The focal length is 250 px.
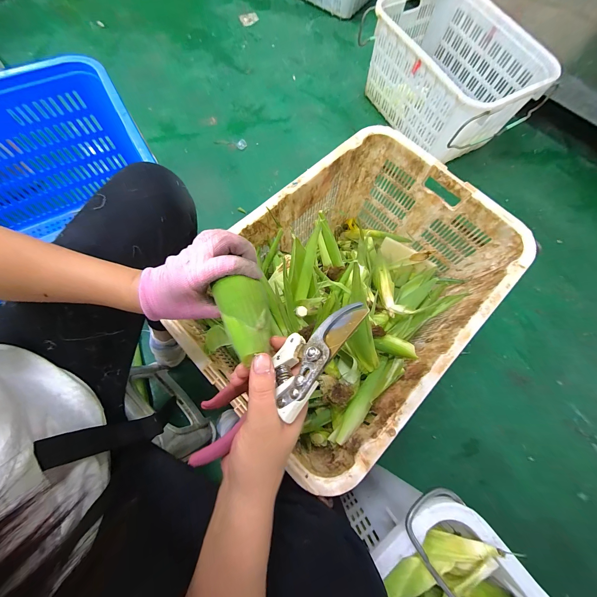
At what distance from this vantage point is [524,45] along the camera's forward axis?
0.902m

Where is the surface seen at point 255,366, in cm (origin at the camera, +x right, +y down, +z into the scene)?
(-3.6, 5.6, 20.8)

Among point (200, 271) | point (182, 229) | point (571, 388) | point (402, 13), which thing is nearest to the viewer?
point (200, 271)

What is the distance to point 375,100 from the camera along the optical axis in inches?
44.71

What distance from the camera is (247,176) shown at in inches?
40.67

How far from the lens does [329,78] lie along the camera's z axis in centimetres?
121.6

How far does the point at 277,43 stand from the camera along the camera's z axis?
1.266m

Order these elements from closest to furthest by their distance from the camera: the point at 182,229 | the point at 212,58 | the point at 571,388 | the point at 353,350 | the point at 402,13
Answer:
the point at 182,229 < the point at 353,350 < the point at 571,388 < the point at 402,13 < the point at 212,58

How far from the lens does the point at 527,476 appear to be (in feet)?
2.447

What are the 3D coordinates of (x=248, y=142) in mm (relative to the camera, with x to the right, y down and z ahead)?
(-210, -653, 1057)

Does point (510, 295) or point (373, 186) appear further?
point (510, 295)

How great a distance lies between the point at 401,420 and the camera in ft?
1.358

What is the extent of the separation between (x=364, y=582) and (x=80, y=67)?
1.147 metres

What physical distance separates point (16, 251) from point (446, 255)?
2.822 feet

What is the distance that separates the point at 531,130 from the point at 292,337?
1.575 meters

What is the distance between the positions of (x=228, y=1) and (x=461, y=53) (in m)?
1.215

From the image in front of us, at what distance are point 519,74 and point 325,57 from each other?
32.82 inches

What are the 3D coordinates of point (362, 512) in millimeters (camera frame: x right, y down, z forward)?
(130, 432, 509)

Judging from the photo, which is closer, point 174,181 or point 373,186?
point 174,181

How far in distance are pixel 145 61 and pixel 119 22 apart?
0.254 metres

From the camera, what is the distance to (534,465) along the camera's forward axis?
2.456 ft

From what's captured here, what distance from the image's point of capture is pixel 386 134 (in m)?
0.611
